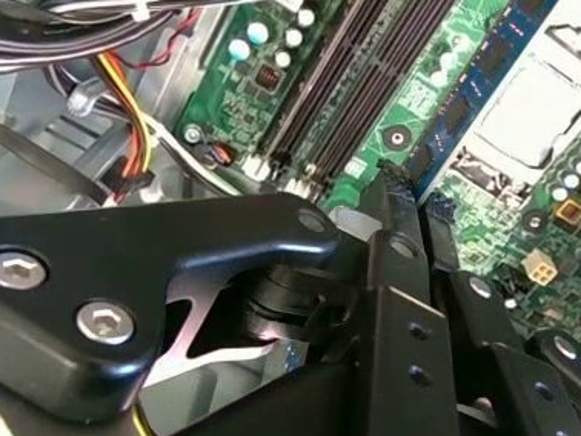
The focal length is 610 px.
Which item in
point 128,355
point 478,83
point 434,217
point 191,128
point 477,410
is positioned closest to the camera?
point 128,355

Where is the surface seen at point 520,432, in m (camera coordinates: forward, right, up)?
(0.079, 0.031, -0.029)

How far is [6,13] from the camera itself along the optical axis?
170 millimetres

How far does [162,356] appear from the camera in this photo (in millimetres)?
93

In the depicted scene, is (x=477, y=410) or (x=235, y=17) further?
(x=235, y=17)

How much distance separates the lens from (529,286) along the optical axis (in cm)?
28.1

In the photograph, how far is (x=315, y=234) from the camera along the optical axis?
4.40 inches

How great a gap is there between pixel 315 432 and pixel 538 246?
0.227 m

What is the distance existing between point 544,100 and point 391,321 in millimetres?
178

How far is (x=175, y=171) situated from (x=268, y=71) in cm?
6.8

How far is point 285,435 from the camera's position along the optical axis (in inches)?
2.81

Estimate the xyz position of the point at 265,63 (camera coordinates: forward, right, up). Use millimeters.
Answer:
(239, -9, 59)

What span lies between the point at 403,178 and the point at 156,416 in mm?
175

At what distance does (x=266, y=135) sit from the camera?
9.82 inches

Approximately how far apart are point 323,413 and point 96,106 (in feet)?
0.616

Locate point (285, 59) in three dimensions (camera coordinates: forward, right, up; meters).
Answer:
(0.232, -0.001, 0.059)

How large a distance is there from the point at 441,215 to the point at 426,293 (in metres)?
0.044

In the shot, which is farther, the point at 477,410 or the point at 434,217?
the point at 434,217

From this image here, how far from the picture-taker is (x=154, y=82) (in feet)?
0.847

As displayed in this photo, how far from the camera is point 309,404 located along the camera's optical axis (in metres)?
0.078

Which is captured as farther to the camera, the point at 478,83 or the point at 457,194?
the point at 457,194

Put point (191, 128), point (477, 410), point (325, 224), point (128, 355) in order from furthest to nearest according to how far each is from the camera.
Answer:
point (191, 128), point (325, 224), point (477, 410), point (128, 355)

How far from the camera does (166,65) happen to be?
25.6cm
